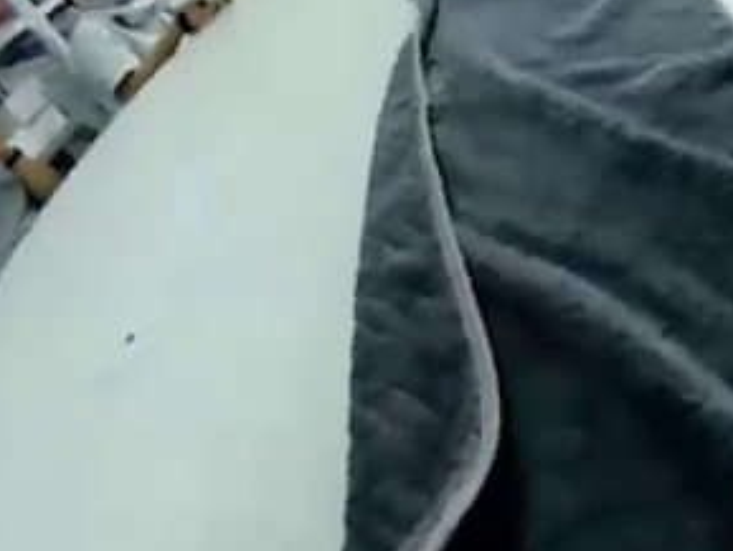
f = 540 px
Question: How much distance separates the camera from the point at (698,331)? Answer in centimetres. Tell me briefly.
Answer: 17.7 cm from the camera.

Question: Taking the point at (249,11) as the reference, how far behind it is the point at (26,219) in depth? Answer in centimetres. Tell me briefly.
Answer: 27.4 cm farther.

Question: What's the straight distance from the point at (587,443) over to the point at (239,506)? Answer in centimetres. Tell me briefly.
Answer: Approximately 15.9 cm.

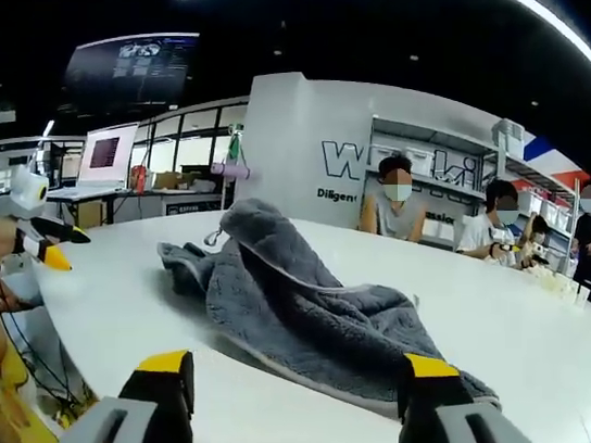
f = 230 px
Question: How much distance separates the camera from the point at (285,76)? Answer in centimetres. Tell me briefly.
Answer: 332.8 cm from the camera.

Question: Taking the point at (243,328) as the reference, how far behind it is the point at (230,198) in depth? Answer in centimetres. Tell me briefly.
Answer: 330.8 cm farther.

Question: What's the straight distance from the point at (443,139) over to the point at (230,198)? Answer in centimetres. Tell me briefly.
Answer: Approximately 323.1 cm.

